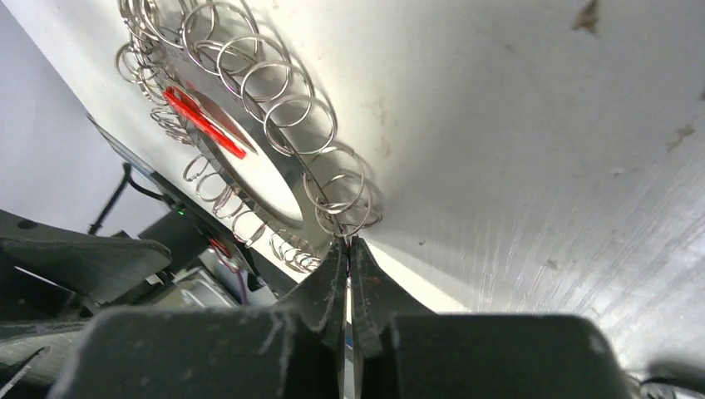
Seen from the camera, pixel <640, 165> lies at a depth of 7 cm.
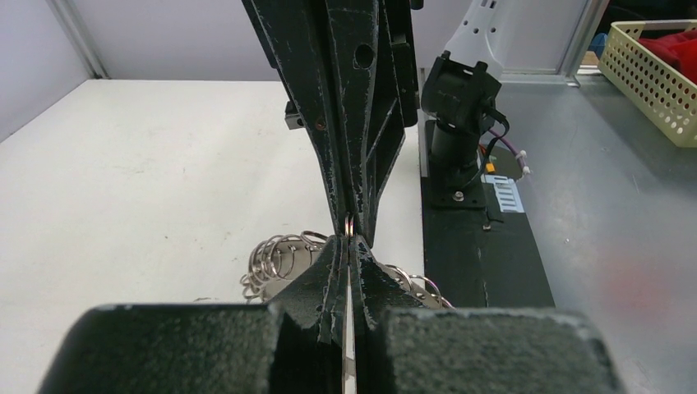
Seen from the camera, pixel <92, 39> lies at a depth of 71 cm.
